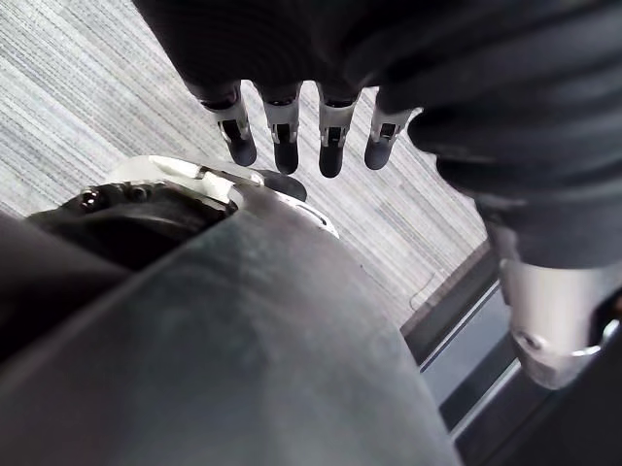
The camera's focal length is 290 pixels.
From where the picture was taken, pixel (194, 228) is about 0.133 meters away.
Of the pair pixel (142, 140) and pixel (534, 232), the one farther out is pixel (142, 140).
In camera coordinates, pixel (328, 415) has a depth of 0.069 meters.
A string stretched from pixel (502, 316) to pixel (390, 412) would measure 0.642 meters.
